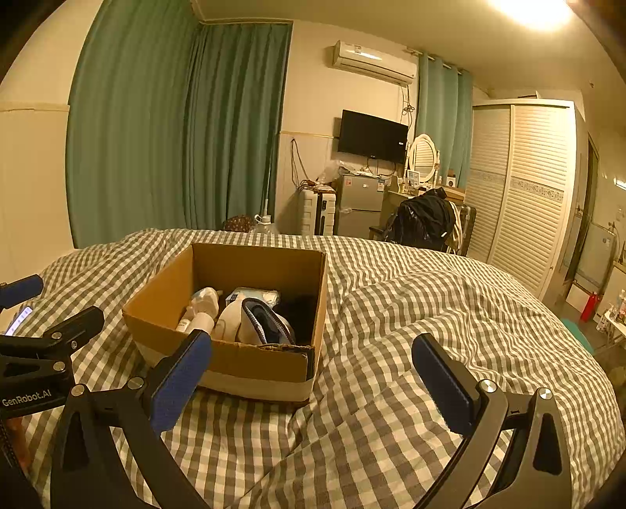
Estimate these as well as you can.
(1) How far back from the lens is the spot at pixel [278, 410], in metres? Roughly is fine.
Solution: About 0.23 metres.
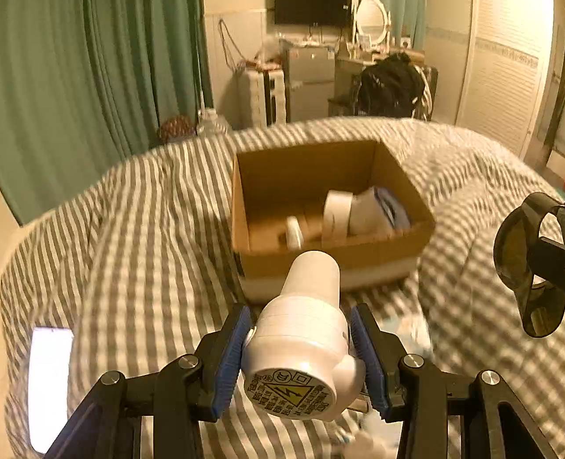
(2) How far back from the lens is the spot at pixel [191, 49], in metres? Roughly is fine.
Solution: About 1.78 metres.
